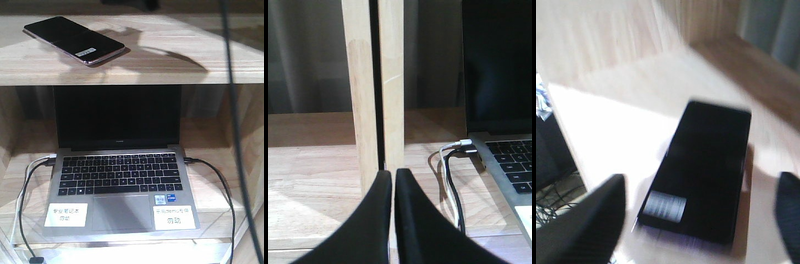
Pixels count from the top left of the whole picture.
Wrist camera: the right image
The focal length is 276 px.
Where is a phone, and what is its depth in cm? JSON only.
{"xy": [699, 169], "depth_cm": 25.4}
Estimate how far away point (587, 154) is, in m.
0.272
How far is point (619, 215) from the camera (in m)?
0.110
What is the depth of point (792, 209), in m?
0.104
